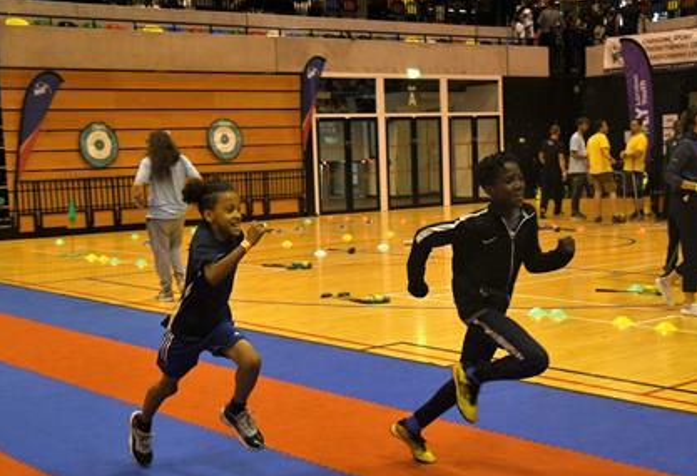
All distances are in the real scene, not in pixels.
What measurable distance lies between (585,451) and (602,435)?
0.32 m

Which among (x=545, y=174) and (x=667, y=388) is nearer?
(x=667, y=388)

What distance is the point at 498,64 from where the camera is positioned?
28.5 metres

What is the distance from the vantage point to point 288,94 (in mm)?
25227

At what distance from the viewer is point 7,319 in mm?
10270

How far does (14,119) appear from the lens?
2149 centimetres

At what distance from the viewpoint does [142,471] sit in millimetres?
5166

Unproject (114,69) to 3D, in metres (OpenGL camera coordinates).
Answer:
(-4.94, 3.56, -22.62)

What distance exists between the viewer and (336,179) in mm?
26470

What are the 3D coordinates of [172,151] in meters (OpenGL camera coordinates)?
(-1.67, 0.82, -10.12)

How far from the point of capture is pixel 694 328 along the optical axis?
334 inches

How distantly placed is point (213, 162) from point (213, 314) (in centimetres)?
1934

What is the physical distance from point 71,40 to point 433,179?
34.1 ft

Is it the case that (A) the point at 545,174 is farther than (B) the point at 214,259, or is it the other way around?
(A) the point at 545,174

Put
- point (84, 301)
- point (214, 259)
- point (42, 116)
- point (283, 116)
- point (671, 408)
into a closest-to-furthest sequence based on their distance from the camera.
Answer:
point (214, 259) → point (671, 408) → point (84, 301) → point (42, 116) → point (283, 116)

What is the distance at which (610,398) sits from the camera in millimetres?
6189

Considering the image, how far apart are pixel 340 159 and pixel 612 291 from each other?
1634 cm

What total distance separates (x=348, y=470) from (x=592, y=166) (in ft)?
48.9

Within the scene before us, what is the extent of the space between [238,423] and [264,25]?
2084 centimetres

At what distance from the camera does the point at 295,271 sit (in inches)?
537

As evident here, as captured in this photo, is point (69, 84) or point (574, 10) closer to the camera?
point (69, 84)

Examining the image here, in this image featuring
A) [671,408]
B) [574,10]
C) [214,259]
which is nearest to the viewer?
[214,259]

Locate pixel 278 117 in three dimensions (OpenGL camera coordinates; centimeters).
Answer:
(-166, 284, -2516)
